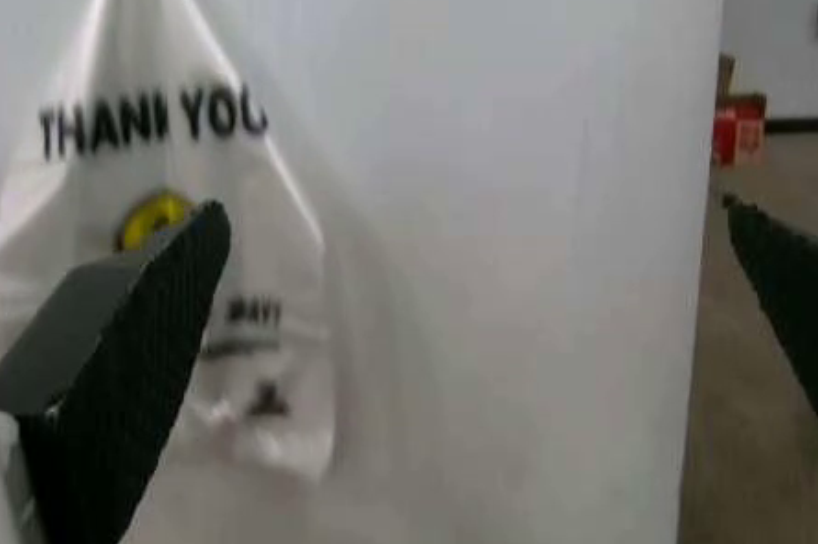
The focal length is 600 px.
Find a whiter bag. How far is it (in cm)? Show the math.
Pixel: (147, 127)
Edge pixels: (10, 168), (276, 149)
Apparent span = √((276 - 10)² + (168 - 149)²) = 267 px
Real span ≈ 23.9 cm
Depth = focal length · real span / apparent span = 600 · 23.9 / 267 = 53.7 cm
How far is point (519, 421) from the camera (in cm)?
60.9
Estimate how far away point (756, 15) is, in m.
2.538
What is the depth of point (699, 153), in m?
0.555
